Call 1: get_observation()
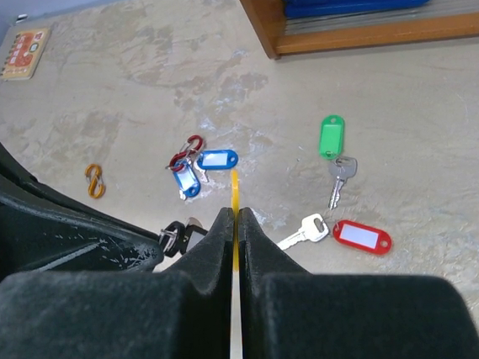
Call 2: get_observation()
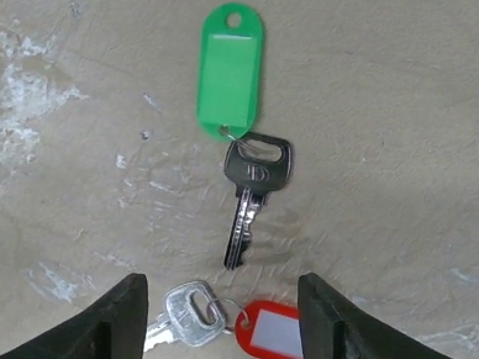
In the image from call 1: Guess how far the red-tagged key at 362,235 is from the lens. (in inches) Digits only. 11.2
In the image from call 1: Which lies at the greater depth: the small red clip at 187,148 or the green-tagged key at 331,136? small red clip
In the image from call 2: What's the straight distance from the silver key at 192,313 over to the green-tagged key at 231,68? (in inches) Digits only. 3.7
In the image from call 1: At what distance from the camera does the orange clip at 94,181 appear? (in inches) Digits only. 17.0
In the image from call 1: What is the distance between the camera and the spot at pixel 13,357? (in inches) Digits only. 1.2
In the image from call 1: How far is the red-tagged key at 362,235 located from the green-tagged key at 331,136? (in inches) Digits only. 4.0
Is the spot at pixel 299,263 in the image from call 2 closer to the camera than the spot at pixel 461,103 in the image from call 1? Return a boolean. true
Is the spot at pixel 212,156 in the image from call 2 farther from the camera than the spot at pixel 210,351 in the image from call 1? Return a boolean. true
